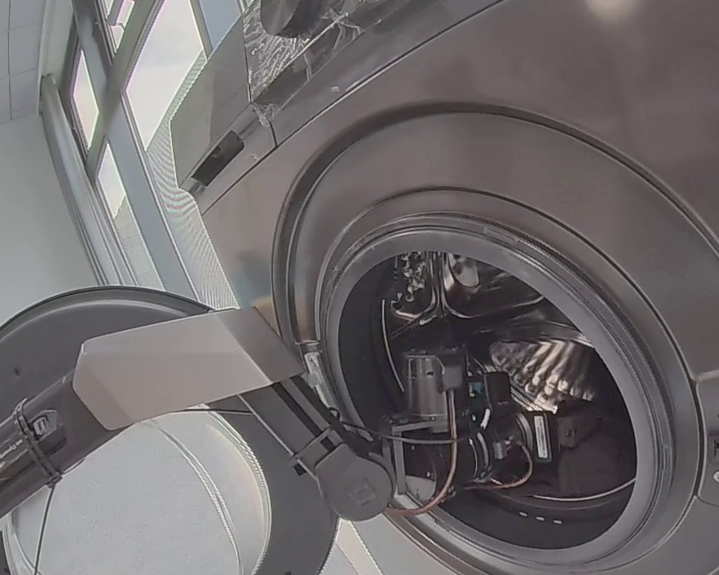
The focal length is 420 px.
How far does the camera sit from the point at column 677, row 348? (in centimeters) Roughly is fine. Around 18 cm.
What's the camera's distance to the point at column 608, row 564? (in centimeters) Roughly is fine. Around 25 cm.
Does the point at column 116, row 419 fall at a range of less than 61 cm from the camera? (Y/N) Y.
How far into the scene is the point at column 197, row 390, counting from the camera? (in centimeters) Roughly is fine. Around 28 cm.
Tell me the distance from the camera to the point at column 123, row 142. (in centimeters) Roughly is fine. Around 260 cm.
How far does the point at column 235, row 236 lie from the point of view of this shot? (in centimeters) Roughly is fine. Around 46 cm.
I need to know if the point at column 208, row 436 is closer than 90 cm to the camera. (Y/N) Y.
